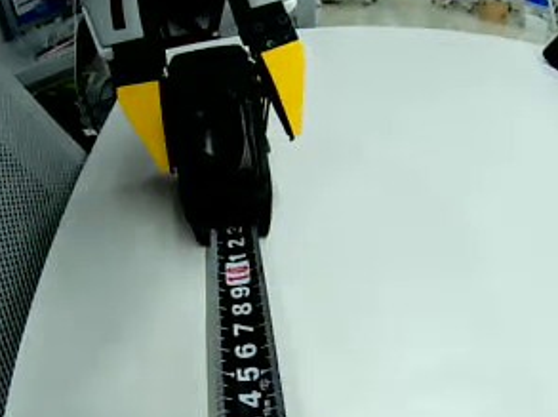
### Report the point-to-point distance between the point at x=90, y=267 and the black tape measure case at x=216, y=143. Answer in millimetres. Answer in a sentence.
Measured point to point, the point at x=90, y=267 and the black tape measure case at x=216, y=143 are 97 millimetres apart.

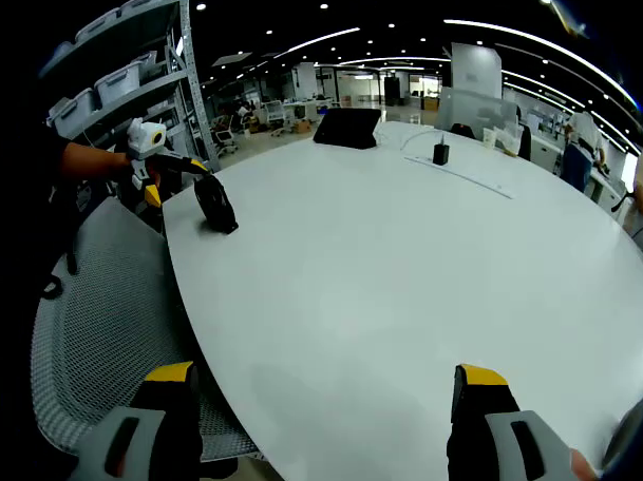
### Report the point-to-point distance between the point at x=455, y=404 and the tape measure at x=215, y=205. Answer in millimetres. Answer in a sentence.
Measured point to point, the point at x=455, y=404 and the tape measure at x=215, y=205 are 384 millimetres apart.

